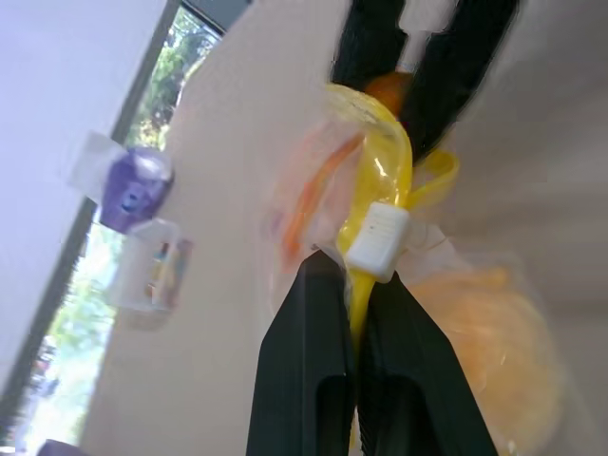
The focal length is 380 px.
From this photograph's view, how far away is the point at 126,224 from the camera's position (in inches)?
21.54

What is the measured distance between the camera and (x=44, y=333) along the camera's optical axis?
2.072ft

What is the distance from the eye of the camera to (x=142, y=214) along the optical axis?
0.550 meters

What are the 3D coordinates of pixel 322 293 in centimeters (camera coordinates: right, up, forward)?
(0.4, -1.1, 7.0)

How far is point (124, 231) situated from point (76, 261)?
22.4 centimetres

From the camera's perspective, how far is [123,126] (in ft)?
2.707

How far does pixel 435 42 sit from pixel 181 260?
0.366 meters

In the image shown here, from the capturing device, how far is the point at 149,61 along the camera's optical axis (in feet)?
2.935

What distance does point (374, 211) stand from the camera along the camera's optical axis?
72 millimetres

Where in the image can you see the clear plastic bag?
(379, 191)

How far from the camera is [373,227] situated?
0.070 m

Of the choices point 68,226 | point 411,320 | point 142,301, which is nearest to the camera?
point 411,320

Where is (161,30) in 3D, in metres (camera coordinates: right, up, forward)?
(-0.349, 0.495, 0.912)

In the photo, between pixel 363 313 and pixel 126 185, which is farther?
pixel 126 185

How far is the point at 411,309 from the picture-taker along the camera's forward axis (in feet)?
0.225

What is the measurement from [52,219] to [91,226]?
0.069 meters

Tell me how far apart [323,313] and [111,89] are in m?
0.916

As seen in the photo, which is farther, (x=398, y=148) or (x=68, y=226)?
(x=68, y=226)
